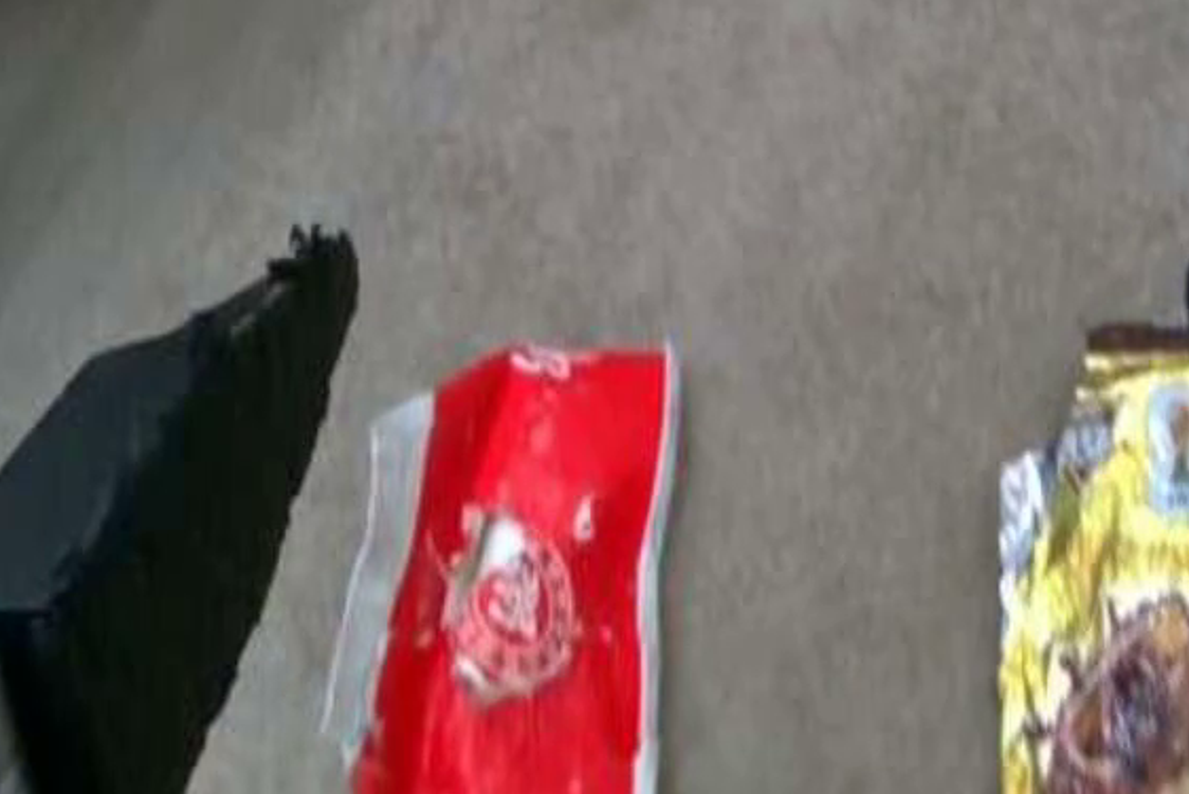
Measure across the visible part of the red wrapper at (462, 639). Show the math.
True size ≈ 9.4 cm
Endpoints: (341, 632), (656, 652)
Size in pixels = √((656 − 341)² + (652 − 632)²) = 316 px
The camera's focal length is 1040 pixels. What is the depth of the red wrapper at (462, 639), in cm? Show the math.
Depth = focal length × true size ÷ size in pixels = 1040 × 9.4 ÷ 316 = 30.9 cm
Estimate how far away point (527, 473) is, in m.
0.33
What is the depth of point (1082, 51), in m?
0.40
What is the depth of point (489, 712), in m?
0.29
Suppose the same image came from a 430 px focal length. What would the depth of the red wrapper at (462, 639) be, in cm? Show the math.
Depth = focal length × true size ÷ size in pixels = 430 × 9.4 ÷ 316 = 12.8 cm
